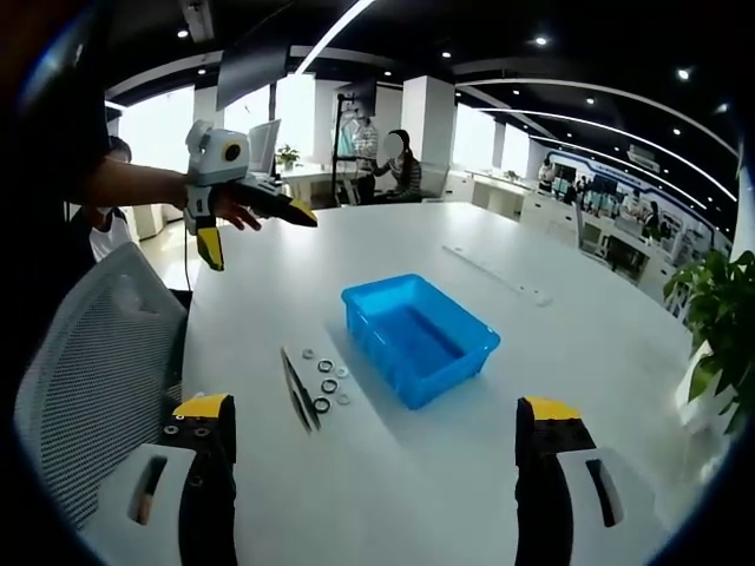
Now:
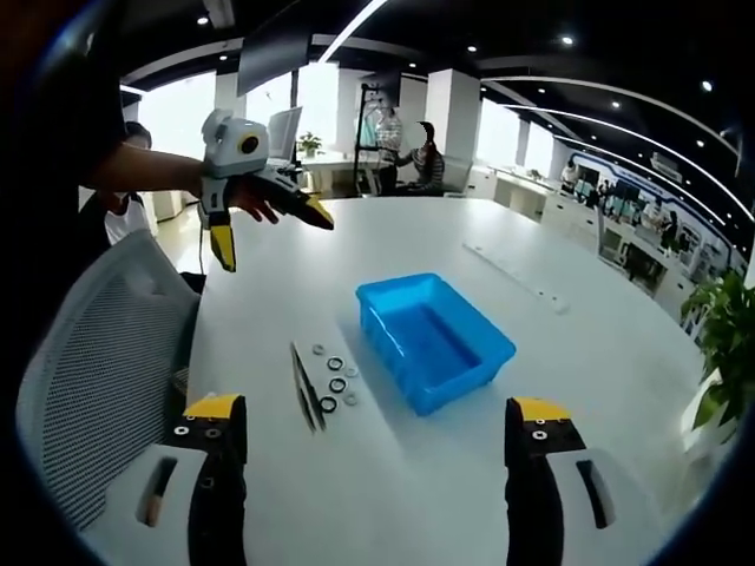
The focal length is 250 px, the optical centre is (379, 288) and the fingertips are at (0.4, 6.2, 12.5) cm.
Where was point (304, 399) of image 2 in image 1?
[297, 401]
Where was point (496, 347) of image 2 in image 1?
[480, 339]
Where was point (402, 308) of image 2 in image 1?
[387, 310]
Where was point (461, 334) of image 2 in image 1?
[446, 330]
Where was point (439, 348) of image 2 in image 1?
[425, 345]
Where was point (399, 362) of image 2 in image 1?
[388, 360]
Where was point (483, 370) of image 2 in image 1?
[469, 361]
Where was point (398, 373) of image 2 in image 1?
[387, 370]
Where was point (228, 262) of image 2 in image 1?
[216, 261]
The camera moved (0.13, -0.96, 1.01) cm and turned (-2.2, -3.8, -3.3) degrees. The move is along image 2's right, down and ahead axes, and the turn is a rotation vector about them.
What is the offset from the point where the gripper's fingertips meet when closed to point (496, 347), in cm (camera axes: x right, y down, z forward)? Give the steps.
In image 1: (480, 339)
Lens distortion: too large to triangulate
Depth ≈ 25.3 cm
Right of the camera ≈ 13.1 cm
Down from the camera ≈ 6.6 cm
From the fingertips = (right, down, depth) - fingertips = (13.1, 6.6, 25.3) - (0.4, 6.2, 12.5) = (12.7, 0.4, 12.8) cm
Would the fingertips close on that exact spot? no
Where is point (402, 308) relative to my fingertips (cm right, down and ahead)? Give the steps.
In image 1: (387, 310)
Lens distortion: small
Without the rotation = (387, 310) rotated by (2.2, 3.8, 3.3) degrees = (403, 301)
Disparity in y = 301 - 308 = -7 px, too small to triangulate
Depth ≈ 34.9 cm
Right of the camera = (x - centre x) · depth / focal length = (402 - 379) · 34.9 / 250 = 3.2 cm
Down from the camera = (y - centre y) · depth / focal length = (308 - 288) · 34.9 / 250 = 2.8 cm
From the fingertips = (right, down, depth) - fingertips = (3.2, 2.8, 34.9) - (0.4, 6.2, 12.5) = (2.8, -3.4, 22.4) cm
Would the fingertips close on that exact spot? no
